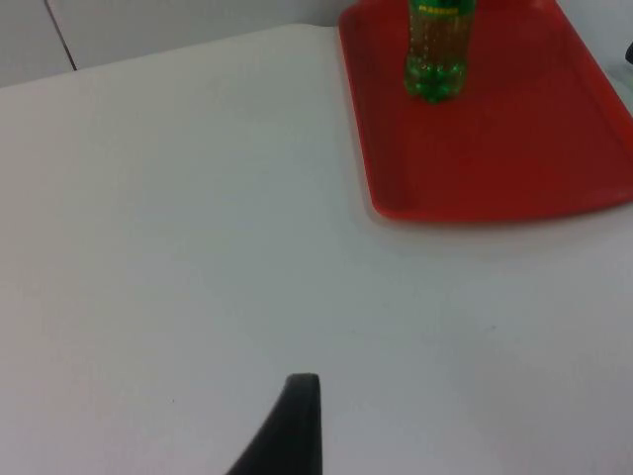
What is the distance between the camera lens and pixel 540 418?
1.339ft

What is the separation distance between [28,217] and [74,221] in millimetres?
46

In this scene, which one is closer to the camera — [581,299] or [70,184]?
[581,299]

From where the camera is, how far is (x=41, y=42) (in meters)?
0.672

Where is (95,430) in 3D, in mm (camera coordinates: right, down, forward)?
(-155, 126, 422)

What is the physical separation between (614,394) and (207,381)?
0.928 ft

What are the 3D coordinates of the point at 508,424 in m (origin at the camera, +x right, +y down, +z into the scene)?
(0.125, 0.117, 0.407)

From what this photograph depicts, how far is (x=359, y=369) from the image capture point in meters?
0.439

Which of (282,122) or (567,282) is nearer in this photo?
(567,282)

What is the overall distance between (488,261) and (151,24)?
1.525 ft

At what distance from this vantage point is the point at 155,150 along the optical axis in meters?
0.607

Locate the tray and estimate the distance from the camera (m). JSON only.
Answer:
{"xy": [514, 158], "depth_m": 0.565}

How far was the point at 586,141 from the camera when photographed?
57.5cm

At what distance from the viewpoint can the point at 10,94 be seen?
0.685 m

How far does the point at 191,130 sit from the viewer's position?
2.051ft

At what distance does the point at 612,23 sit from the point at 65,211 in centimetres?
63.2

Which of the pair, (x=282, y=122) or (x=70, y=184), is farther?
(x=282, y=122)

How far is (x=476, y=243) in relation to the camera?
50.6 cm
